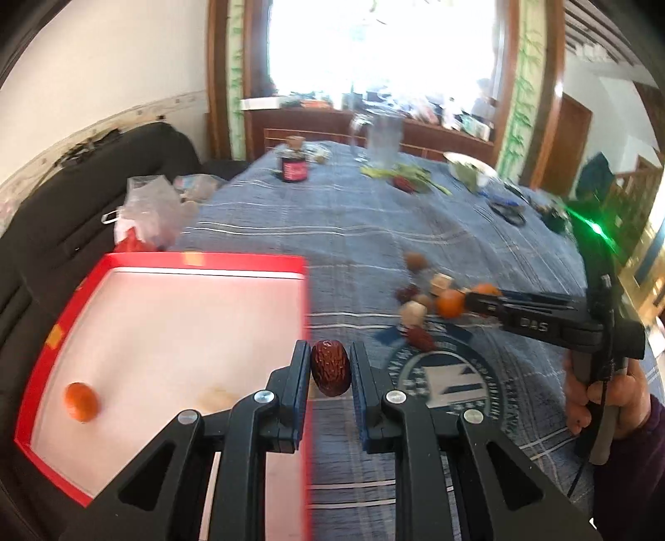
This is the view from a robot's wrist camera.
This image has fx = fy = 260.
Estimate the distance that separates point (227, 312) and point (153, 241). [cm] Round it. 58cm
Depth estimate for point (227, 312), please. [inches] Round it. 9in
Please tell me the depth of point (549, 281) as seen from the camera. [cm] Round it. 29cm
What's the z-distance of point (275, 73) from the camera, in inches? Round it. 41in
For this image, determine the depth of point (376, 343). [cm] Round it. 22cm
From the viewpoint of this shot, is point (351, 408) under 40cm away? yes
